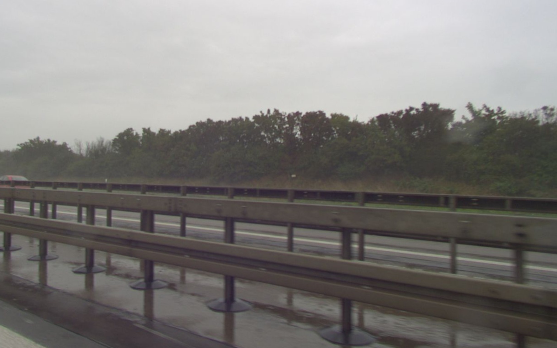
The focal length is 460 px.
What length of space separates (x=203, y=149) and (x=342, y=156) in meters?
12.8

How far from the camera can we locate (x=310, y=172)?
32.6 meters

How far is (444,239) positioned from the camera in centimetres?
354

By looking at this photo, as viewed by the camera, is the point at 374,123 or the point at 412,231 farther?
the point at 374,123

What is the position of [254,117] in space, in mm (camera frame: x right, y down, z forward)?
(-1893, -4282, 35408)

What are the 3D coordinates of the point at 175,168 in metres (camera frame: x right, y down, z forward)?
(-9.09, -0.43, 39.21)

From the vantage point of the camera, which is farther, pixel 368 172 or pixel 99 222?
pixel 368 172

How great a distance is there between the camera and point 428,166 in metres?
28.8

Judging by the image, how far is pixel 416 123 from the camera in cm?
3010

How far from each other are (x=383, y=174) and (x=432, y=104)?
215 inches

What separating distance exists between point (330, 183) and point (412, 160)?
213 inches

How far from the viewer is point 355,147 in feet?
102

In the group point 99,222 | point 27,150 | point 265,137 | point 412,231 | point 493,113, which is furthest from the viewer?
point 27,150

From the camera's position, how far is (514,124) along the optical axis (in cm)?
2711

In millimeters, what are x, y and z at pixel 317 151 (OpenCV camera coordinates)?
(2707, -1613, 33470)

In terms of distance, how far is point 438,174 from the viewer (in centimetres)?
2833

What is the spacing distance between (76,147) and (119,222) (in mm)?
41136

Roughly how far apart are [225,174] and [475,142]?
17001mm

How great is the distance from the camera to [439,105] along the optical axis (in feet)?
102

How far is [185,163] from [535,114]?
25196 millimetres

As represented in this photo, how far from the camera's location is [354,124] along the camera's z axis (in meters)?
32.6

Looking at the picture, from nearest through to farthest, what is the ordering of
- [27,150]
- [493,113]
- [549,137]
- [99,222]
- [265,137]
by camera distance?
1. [99,222]
2. [549,137]
3. [493,113]
4. [265,137]
5. [27,150]
